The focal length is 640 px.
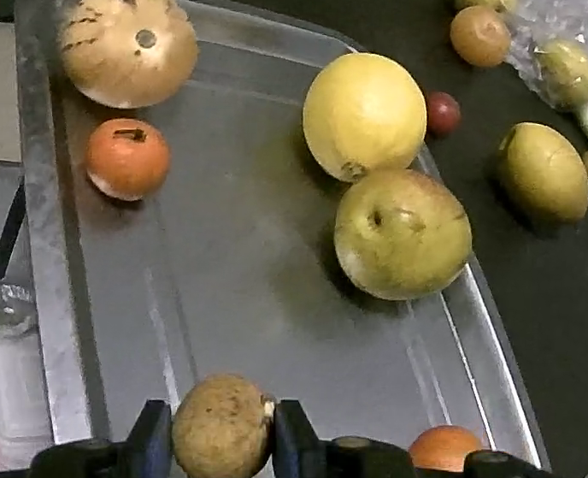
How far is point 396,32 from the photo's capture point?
427 mm

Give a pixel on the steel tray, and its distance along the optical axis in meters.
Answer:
[260, 297], 0.236 meters

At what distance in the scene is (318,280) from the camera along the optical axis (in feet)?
0.84

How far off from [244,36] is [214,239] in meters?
0.13

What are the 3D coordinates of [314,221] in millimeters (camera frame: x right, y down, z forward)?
(9, -8, 274)

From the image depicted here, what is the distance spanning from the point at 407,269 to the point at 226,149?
0.09 metres

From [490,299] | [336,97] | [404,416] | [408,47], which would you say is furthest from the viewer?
[408,47]

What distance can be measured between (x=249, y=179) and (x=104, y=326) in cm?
10.0

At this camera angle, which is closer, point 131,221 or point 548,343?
point 131,221

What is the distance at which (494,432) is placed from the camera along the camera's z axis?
0.26 meters

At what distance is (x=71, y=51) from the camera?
0.21 meters

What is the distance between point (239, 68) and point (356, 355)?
0.15m

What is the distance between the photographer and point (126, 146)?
0.684 ft

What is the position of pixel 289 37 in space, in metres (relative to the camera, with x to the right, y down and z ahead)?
(-0.001, -0.107, 0.326)

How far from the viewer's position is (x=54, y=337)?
0.17 metres

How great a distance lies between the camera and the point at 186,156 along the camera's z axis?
254 millimetres

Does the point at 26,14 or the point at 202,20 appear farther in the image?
the point at 202,20

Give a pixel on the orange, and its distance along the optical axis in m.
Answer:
(443, 446), 0.187 m

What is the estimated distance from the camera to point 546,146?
1.142 feet
